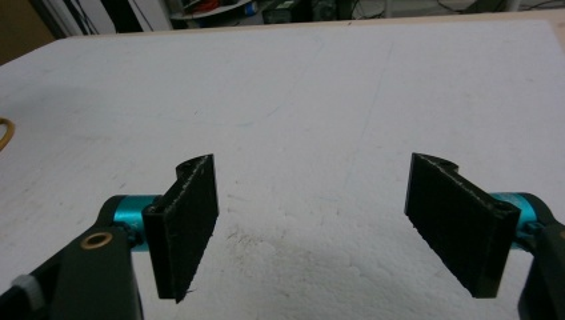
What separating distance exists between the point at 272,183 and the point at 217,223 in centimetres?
4.0

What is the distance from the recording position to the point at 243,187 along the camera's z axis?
181 millimetres

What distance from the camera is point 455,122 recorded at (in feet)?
0.615

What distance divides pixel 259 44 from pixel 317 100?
0.520ft

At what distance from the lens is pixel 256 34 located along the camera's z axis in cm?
38.2

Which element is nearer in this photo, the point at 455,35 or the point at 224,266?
the point at 224,266

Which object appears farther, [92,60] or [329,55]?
[92,60]

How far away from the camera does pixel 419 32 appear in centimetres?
29.2

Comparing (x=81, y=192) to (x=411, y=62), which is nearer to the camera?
(x=81, y=192)

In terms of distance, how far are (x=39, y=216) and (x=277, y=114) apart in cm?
17.9

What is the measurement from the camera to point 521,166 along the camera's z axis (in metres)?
0.152

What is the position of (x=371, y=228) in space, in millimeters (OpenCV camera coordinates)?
(44, 34, 144)

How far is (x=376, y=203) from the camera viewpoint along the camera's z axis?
15.3cm

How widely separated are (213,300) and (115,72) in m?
0.356

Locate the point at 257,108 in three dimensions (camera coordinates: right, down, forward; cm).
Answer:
(-2.0, -4.2, 24.1)

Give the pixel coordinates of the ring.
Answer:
(7, 135)

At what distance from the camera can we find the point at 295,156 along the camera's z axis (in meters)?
0.193

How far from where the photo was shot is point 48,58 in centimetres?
51.0
